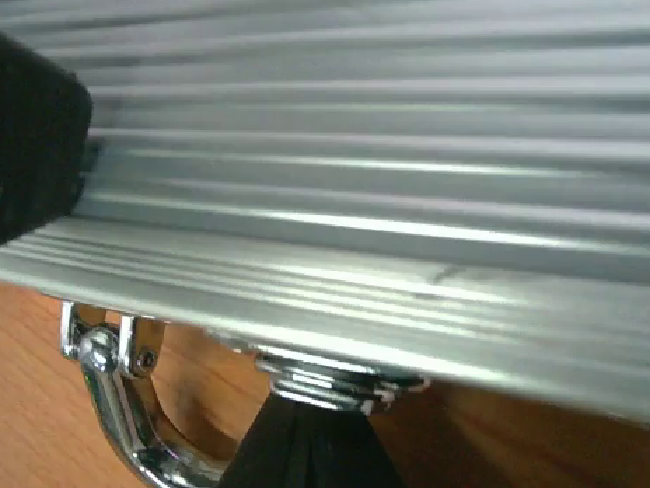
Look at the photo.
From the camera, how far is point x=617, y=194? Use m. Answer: 0.045
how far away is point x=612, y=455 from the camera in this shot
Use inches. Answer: 3.5
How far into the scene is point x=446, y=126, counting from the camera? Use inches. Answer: 2.0
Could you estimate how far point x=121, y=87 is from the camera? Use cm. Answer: 6.1
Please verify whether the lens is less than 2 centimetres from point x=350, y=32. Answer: no
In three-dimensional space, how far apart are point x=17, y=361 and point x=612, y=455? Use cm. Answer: 13.6
